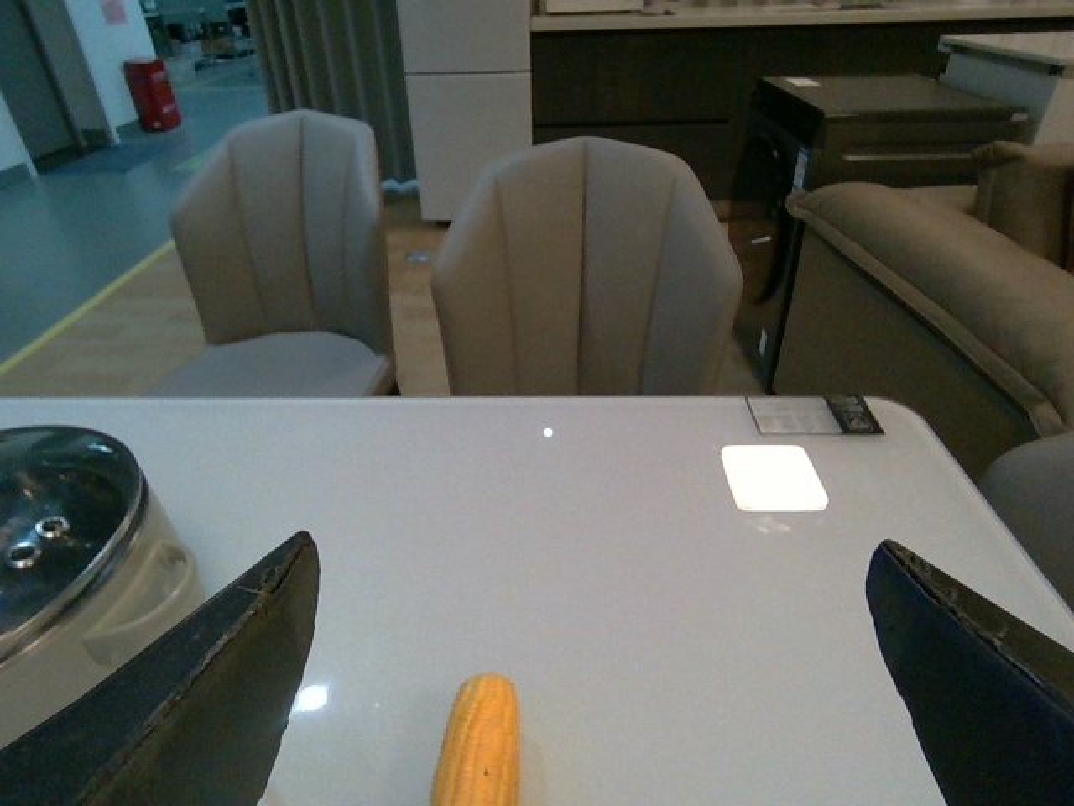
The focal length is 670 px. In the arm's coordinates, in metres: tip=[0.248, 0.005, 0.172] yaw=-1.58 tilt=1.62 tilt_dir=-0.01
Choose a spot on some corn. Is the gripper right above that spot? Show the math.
Corn: at (479, 739)
Spot straight below the gripper: below the image
Error right in the image ~ -0.049 m
Error up in the image ~ 0.170 m
Image right, in the arm's axes = (cos(yaw), sin(yaw)) = (cos(-1.58), sin(-1.58)) = (-0.009, -1.000)
Image up, in the arm's axes = (-sin(yaw), cos(yaw)) = (1.000, -0.009)
Move = error right * image right + error up * image up = -0.049 * (-0.009, -1.000) + 0.170 * (1.000, -0.009) = (0.170, 0.047) m
New position = tip + move = (0.248, 0.005) + (0.170, 0.047) = (0.418, 0.052) m
Length of the move = sqrt(0.170**2 + 0.047**2) = 0.176 m
Lined up (within 0.02 m)? 0.176 >= 0.02, so no
